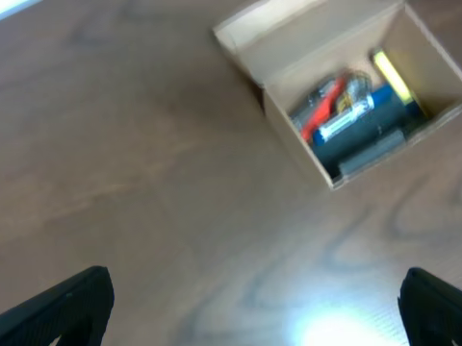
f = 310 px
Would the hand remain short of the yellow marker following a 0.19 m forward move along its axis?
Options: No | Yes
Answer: Yes
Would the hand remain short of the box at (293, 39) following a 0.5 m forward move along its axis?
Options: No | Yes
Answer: No
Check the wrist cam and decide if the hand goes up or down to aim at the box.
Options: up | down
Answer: up
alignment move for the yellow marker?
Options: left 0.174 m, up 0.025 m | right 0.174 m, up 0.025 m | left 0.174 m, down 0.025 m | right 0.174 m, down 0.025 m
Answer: right 0.174 m, up 0.025 m
